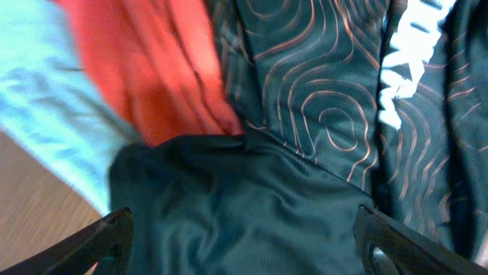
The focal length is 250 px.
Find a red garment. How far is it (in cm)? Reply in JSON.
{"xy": [145, 38], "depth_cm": 18.3}
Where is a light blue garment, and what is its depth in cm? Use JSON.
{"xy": [58, 119], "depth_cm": 19.5}
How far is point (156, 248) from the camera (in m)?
0.16
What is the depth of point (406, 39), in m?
0.19
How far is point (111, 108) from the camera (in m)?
0.19
